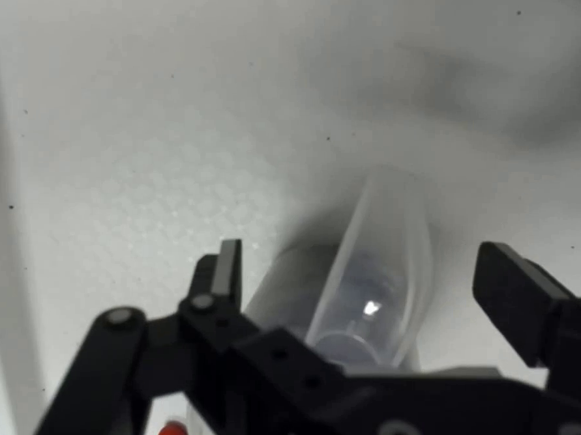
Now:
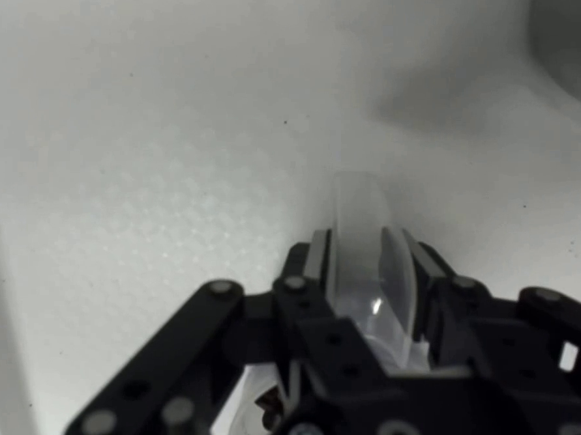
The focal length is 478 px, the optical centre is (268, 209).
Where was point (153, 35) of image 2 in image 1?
[197, 36]
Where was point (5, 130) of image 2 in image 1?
[38, 119]
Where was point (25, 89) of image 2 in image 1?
[60, 80]
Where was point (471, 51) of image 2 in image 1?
[535, 79]
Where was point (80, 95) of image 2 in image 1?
[116, 91]
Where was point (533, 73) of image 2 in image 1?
out of view
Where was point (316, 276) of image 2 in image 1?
on the gripper
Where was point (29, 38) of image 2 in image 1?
[68, 28]
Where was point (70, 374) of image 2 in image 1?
hidden
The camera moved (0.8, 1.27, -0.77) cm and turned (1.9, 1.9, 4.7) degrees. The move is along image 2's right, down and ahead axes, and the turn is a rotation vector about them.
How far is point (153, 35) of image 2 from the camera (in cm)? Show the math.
Match in image 1: (197, 36)
Lens distortion: small
Without the rotation = (197, 36) rotated by (-1.9, -1.9, -4.7) degrees = (168, 60)
Parallax in y = 60 - 35 = 25 px
Pixels from centre = 60 - 209 = -149 px
Depth = (focal length × move down - pixels from centre × move ahead) / parallax = (478 × 1.27 - (-149) × (-0.77)) / 25 = (607.06 - 114.73) / 25 = 492.33 / 25 = 19.7 cm
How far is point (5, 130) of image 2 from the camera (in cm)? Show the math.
Match in image 1: (38, 119)
Lens distortion: small
Without the rotation = (38, 119) rotated by (-1.9, -1.9, -4.7) degrees = (13, 154)
Parallax in y = 154 - 130 = 24 px
Pixels from centre = 154 - 209 = -55 px
Depth = (focal length × move down - pixels from centre × move ahead) / parallax = (478 × 1.27 - (-55) × (-0.77)) / 24 = (607.06 - 42.35) / 24 = 564.71 / 24 = 23.5 cm
